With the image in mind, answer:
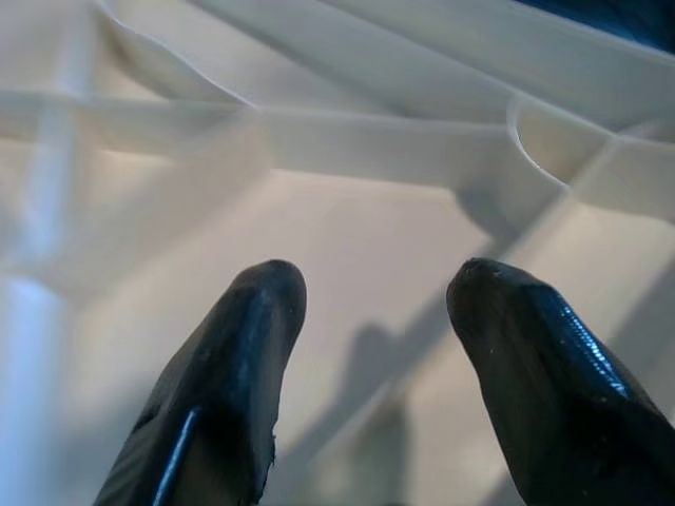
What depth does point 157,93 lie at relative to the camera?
0.20 meters

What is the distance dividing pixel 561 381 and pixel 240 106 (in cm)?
15.8

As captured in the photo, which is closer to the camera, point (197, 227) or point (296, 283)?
point (296, 283)

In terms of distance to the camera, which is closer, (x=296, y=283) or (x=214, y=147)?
(x=296, y=283)

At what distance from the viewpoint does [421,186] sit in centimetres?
16.0

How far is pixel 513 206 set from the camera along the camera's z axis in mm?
144

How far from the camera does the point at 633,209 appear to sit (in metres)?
0.14

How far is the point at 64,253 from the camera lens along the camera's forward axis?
0.15m

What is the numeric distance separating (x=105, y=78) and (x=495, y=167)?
185mm

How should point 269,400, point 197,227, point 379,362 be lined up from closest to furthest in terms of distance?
1. point 269,400
2. point 379,362
3. point 197,227

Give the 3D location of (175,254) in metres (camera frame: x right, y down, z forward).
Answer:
(-0.060, 0.002, 0.154)

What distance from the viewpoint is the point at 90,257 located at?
15.2 cm

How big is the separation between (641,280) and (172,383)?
13.1 cm

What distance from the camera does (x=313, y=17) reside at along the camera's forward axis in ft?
0.65

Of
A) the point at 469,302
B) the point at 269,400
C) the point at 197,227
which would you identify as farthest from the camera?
the point at 197,227

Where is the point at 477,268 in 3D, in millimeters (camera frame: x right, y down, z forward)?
(29, 4, 94)

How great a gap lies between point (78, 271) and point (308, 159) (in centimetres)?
9.3

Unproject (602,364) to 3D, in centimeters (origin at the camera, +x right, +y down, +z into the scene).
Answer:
(3.7, 1.6, 6.0)

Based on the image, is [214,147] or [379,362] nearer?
[379,362]

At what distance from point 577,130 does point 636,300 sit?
59mm

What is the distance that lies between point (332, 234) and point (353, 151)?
35 mm

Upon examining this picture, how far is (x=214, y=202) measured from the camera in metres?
0.16

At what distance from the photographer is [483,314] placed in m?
0.09
